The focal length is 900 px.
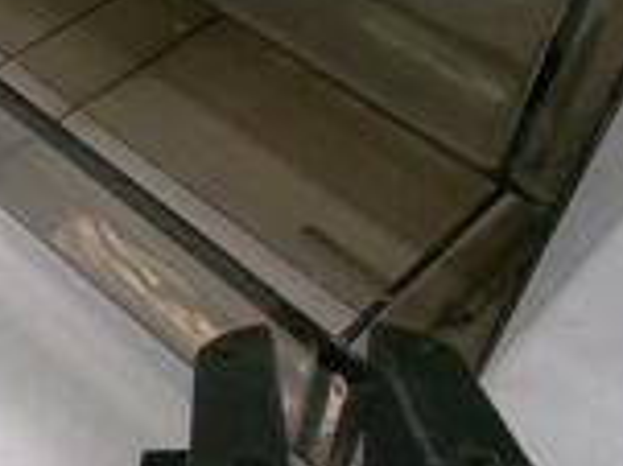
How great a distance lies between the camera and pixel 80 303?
0.450ft

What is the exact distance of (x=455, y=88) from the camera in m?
0.106

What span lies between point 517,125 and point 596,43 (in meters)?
0.014

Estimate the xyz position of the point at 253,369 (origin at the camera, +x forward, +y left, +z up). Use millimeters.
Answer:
(86, 6, -13)

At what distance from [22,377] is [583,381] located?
85 millimetres

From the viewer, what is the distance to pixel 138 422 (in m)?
0.125

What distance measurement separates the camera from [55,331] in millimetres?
134

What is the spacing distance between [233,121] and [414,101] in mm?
58

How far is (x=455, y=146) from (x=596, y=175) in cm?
1.7

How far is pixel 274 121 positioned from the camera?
164 millimetres

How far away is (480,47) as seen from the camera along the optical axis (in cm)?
10.1

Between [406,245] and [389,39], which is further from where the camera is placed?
[406,245]

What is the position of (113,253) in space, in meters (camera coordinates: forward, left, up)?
(0.120, 0.027, -0.003)

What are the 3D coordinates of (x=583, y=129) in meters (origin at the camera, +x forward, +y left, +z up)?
(0.099, -0.028, 0.011)

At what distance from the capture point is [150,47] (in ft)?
0.569

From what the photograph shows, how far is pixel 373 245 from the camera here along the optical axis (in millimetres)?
144

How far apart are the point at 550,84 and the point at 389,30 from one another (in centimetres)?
2.0

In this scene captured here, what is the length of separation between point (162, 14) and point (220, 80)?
0.070 feet

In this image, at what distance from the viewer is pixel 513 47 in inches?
3.88
